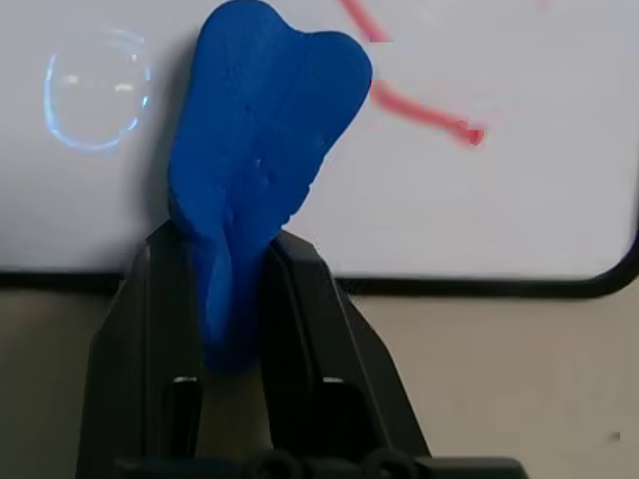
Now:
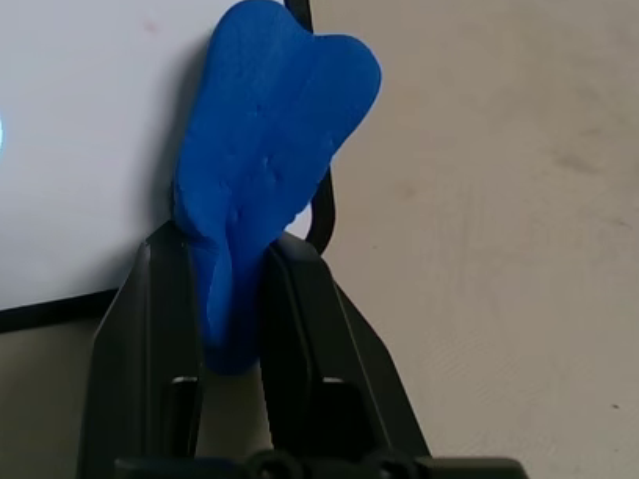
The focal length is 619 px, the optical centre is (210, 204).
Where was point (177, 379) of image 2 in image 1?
on the gripper
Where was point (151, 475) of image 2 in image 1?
on the gripper
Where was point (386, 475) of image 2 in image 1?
on the gripper
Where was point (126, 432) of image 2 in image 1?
on the gripper
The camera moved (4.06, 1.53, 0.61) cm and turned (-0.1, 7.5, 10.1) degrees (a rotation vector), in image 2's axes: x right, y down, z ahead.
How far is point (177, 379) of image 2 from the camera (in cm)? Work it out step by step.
Match in image 1: it moves with the camera, so can't triangulate
Depth by eye: about 8.0 cm
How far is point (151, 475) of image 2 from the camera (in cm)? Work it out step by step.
Match in image 1: it moves with the camera, so can't triangulate
Depth by eye: about 6.1 cm
